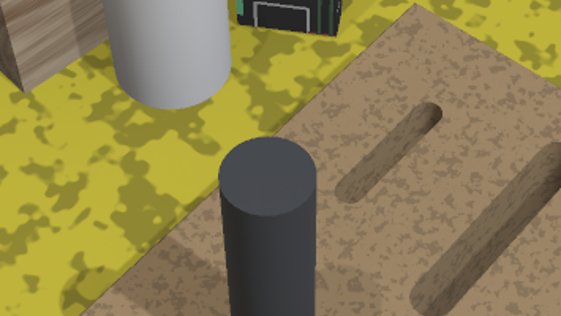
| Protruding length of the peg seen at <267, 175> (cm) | 6.1 |
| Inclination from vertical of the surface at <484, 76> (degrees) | 90 |
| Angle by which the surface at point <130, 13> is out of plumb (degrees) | 0 |
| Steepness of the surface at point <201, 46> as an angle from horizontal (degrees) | 90 |
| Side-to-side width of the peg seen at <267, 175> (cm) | 1.6 |
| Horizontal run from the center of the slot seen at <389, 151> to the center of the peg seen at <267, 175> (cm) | 5.7 |
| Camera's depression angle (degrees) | 53 |
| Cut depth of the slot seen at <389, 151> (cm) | 1.2 |
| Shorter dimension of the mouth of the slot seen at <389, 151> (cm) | 0.7 |
